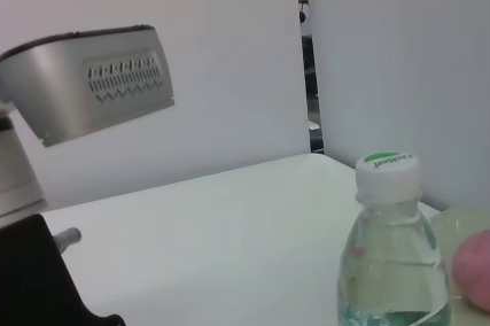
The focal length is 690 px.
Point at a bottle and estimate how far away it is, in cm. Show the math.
Position in the image: (393, 284)
Edges: (338, 316), (448, 311)
Size in pixels = sqrt((448 - 338)^2 + (316 - 311)^2) = 110 px
Actual size ≈ 5.7 cm
Depth = focal length * actual size / size in pixels = 690 * 5.7 / 110 = 35.8 cm
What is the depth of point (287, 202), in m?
0.802
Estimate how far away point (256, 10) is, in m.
0.877
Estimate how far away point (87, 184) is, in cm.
87.8
